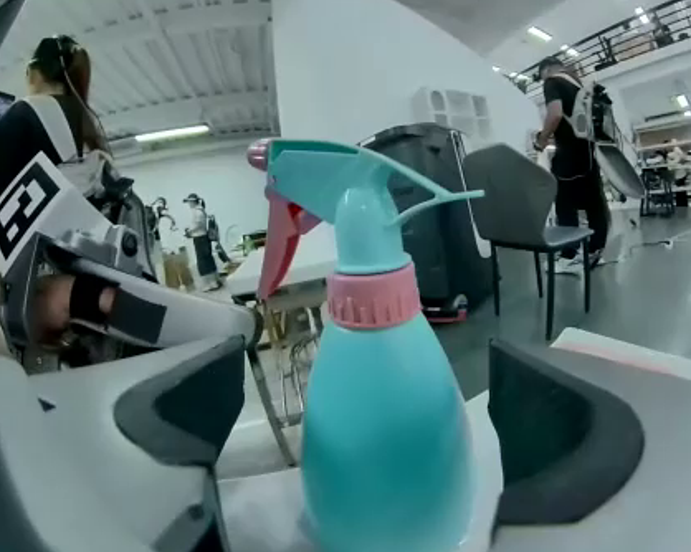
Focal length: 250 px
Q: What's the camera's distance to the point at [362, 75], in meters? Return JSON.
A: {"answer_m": 1.88}
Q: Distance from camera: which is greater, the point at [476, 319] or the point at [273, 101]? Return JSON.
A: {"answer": "point at [273, 101]"}
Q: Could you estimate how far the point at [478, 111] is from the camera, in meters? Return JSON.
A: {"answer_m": 2.23}
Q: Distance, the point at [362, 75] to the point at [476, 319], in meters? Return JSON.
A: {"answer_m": 2.30}
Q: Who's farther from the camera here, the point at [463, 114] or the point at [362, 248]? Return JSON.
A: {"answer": "point at [463, 114]"}
